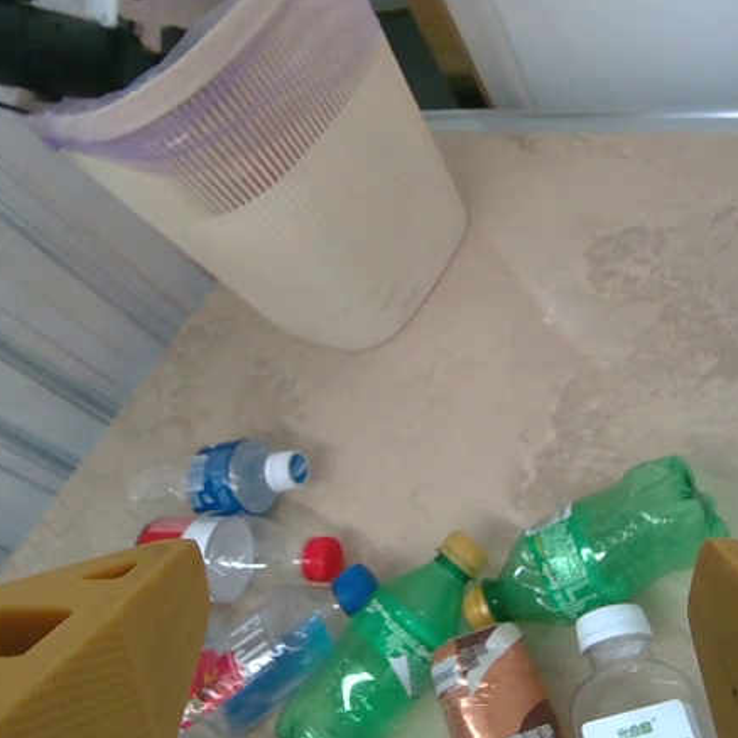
Looking through the camera, the green bottle at (603, 549) is about 36.6 centimetres away.
The true length of the green bottle at (603, 549), not its pixel size, is 15.7 centimetres.
